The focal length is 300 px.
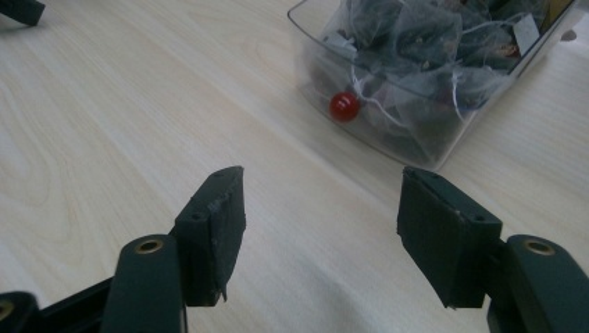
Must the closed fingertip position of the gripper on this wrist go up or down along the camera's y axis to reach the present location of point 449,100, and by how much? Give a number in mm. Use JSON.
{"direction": "up", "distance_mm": 38}

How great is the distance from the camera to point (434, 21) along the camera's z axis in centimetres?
17.8

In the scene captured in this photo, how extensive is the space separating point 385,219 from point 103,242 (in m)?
0.15

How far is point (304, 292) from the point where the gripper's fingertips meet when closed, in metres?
0.06

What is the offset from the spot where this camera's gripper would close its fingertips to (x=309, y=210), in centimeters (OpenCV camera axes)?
(0.0, 1.8, 5.5)

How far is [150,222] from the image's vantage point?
157 mm

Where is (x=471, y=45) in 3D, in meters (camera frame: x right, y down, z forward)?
(0.111, -0.076, 0.187)

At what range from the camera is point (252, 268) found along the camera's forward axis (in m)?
0.15

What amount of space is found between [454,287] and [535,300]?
0.87 inches

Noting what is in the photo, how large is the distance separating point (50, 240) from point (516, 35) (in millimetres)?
292

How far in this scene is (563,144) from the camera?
0.21 m

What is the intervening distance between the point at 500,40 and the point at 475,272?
180mm

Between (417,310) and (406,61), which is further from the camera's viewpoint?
(406,61)

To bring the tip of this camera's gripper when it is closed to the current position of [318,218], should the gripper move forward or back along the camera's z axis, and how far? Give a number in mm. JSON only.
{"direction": "forward", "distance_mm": 52}

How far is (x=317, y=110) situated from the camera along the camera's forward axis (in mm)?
216

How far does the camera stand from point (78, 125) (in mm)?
196

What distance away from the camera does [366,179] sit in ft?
0.60

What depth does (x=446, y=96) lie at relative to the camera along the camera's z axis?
14.3cm

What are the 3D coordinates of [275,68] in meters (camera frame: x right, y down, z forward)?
(-0.015, -0.080, 0.246)

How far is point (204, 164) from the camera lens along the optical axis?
182mm

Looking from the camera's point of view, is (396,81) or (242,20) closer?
(396,81)

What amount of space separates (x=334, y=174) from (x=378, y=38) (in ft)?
0.29

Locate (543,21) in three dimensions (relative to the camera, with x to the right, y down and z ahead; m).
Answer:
(0.164, -0.095, 0.197)

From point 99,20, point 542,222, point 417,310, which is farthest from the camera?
point 99,20

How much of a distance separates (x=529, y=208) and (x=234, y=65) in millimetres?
227

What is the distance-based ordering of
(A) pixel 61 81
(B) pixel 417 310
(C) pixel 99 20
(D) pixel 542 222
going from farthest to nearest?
(C) pixel 99 20, (A) pixel 61 81, (D) pixel 542 222, (B) pixel 417 310

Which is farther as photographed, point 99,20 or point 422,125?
point 99,20
